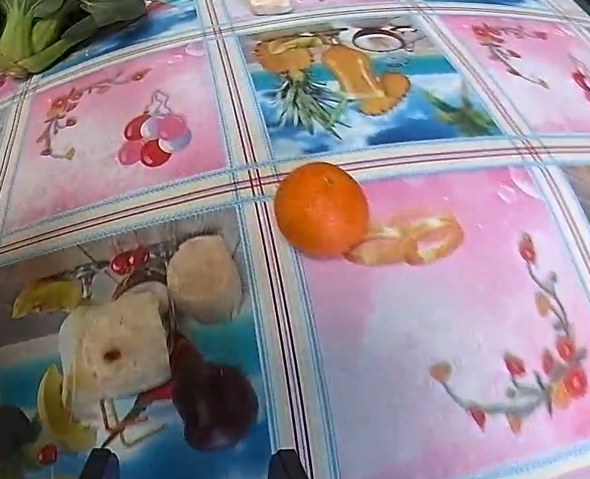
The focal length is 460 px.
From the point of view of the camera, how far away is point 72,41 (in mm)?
297

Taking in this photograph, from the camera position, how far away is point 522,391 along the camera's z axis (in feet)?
0.50

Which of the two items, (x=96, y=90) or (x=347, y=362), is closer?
(x=347, y=362)

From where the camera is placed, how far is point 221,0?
32.3cm

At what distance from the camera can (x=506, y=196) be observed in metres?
0.20

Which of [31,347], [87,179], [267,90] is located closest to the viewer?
[31,347]

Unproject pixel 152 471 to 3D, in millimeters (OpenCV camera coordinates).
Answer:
(-49, 81, 140)

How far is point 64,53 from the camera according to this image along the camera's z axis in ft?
1.01

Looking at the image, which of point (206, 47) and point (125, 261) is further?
point (206, 47)

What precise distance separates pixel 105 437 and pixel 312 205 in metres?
0.12

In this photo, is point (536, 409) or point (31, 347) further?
point (31, 347)

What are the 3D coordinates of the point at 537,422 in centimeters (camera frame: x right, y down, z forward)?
(9.5, 6.1, 14.5)

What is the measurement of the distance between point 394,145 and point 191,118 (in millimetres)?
106

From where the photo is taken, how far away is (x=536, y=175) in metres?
0.21

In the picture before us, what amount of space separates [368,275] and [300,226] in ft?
0.11

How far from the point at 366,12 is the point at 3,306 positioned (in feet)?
0.97

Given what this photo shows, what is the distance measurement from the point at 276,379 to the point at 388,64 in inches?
7.80

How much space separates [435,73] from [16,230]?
252mm

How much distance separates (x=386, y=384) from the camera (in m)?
0.16

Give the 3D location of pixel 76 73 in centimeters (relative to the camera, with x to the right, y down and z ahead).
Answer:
(-14.5, -12.6, 28.6)

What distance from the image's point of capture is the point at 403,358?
16.1 cm

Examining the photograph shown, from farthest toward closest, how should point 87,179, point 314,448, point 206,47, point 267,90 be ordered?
point 206,47, point 267,90, point 87,179, point 314,448

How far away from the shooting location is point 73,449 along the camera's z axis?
14.5 cm
